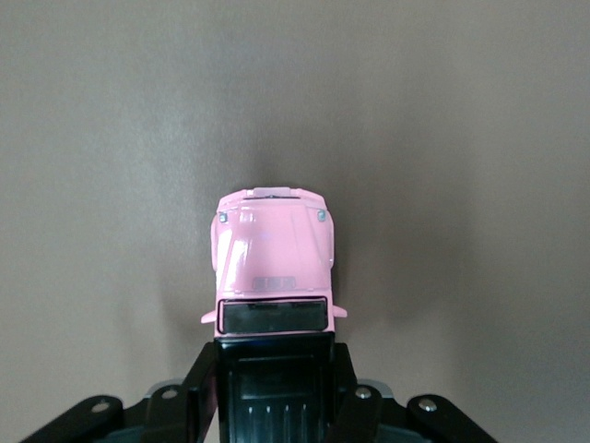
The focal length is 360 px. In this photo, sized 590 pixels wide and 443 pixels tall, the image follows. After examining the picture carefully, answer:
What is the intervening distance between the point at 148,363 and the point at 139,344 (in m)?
0.010

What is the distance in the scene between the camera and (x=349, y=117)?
164 mm

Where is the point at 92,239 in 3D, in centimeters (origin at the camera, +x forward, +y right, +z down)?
(16.2, -9.4, 0.6)

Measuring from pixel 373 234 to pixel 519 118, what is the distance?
8.9cm

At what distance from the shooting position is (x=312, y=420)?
0.128m

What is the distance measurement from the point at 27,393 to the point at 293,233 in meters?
0.151

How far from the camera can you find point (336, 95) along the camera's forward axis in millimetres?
162

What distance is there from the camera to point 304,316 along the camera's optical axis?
0.132 metres

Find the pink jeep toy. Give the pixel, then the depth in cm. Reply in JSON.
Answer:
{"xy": [273, 268], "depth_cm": 13.6}

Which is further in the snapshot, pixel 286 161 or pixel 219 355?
pixel 286 161

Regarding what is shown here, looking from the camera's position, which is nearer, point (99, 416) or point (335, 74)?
point (99, 416)

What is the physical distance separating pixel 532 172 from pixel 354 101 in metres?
0.094

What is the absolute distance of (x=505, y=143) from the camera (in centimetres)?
17.0

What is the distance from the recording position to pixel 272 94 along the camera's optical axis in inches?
6.30

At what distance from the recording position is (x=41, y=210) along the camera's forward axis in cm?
15.9

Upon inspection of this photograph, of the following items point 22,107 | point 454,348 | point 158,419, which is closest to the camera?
point 158,419

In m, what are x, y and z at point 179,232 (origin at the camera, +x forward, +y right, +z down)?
(0.165, -0.055, 0.003)

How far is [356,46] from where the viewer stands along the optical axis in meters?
0.160
